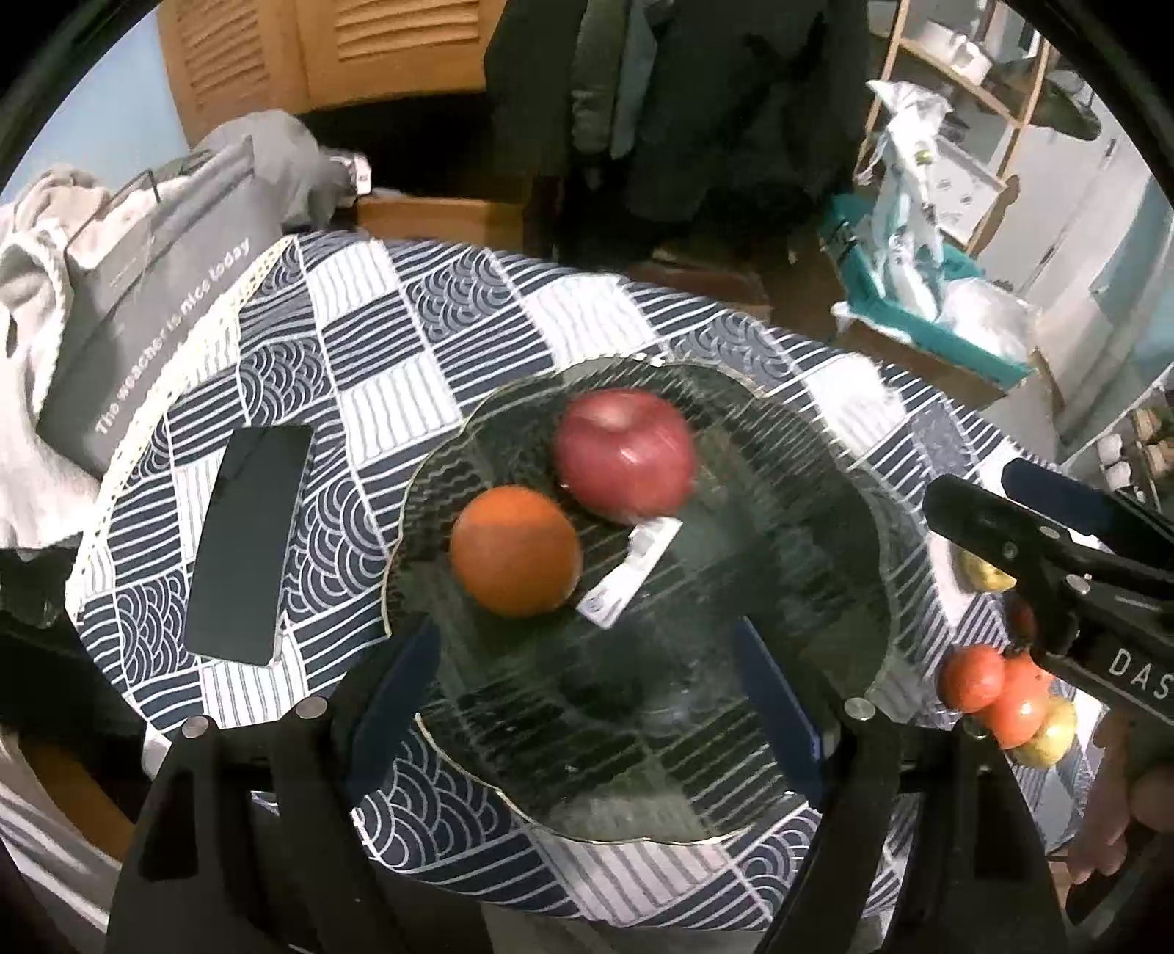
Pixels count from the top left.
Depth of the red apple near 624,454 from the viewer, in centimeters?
That's 20.5 centimeters.
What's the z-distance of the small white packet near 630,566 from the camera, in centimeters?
Estimated at 24.3 centimeters.
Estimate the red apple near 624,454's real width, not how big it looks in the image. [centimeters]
It's about 7.0 centimeters across.
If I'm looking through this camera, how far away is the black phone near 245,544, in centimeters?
Close to 21.6 centimeters.
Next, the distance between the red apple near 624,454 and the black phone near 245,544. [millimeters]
Around 230 millimeters.
